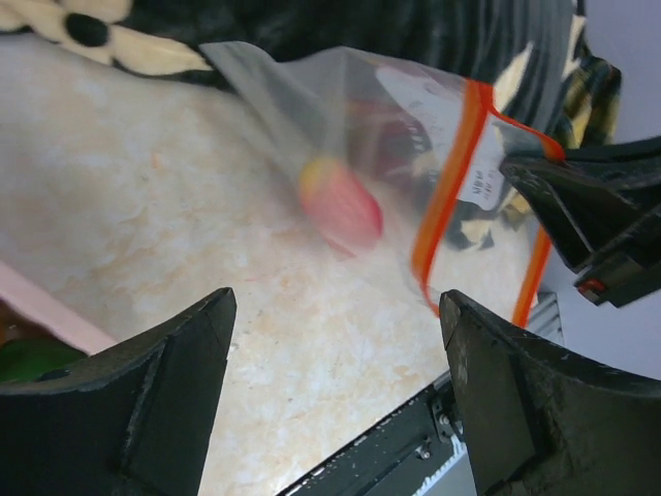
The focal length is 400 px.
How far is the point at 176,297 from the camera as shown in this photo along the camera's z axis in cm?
36.1

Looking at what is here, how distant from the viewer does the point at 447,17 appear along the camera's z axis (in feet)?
1.048

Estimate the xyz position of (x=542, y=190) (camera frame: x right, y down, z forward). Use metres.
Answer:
(0.120, -0.034, 0.233)

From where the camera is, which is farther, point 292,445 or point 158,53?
point 292,445

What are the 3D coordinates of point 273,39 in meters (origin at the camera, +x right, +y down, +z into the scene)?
(-0.047, -0.158, 0.303)

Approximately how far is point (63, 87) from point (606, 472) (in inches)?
15.53

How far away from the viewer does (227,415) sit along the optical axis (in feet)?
1.267

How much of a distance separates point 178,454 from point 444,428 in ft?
1.794

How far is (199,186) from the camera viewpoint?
37.8cm

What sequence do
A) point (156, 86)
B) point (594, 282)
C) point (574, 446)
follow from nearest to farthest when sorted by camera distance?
point (574, 446)
point (594, 282)
point (156, 86)

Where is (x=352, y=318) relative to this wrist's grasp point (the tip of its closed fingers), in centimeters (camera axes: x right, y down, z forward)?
(1.9, 6.5, 33.5)

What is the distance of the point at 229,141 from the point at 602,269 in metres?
0.331

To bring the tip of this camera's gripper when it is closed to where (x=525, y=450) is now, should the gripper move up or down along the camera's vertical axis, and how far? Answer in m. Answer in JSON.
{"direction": "down", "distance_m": 0.022}

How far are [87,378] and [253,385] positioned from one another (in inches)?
13.88

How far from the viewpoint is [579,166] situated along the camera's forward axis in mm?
204

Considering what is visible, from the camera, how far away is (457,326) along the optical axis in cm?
12.8

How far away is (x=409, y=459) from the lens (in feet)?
1.728

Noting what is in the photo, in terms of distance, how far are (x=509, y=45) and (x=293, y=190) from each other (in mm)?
251

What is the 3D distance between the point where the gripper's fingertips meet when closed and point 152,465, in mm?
81

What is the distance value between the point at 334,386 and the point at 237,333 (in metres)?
0.140

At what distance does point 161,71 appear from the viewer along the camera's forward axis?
322 millimetres

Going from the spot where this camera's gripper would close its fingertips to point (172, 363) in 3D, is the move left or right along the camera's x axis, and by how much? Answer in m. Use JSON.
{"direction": "left", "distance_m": 0.039}

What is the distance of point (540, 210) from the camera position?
0.240 metres

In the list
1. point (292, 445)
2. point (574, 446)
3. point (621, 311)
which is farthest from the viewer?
point (621, 311)

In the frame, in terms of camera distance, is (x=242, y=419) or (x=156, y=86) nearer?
(x=156, y=86)

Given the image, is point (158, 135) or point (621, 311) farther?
point (621, 311)

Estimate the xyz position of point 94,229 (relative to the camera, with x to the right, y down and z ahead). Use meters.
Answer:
(-0.196, -0.015, 0.324)
